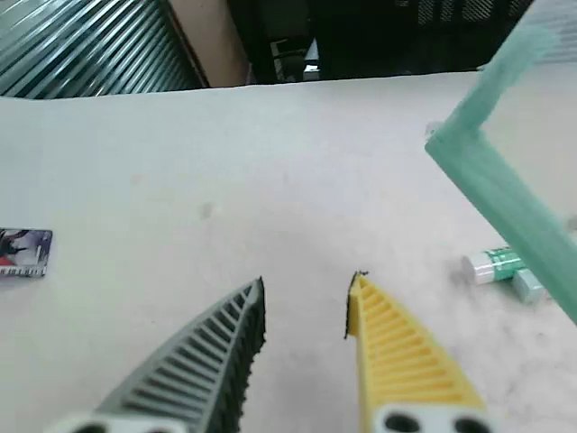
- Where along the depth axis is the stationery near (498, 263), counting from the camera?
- 254 mm.
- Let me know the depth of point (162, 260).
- 313 mm.
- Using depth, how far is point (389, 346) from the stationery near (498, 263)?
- 184 mm.
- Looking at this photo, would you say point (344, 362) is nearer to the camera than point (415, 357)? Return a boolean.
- False
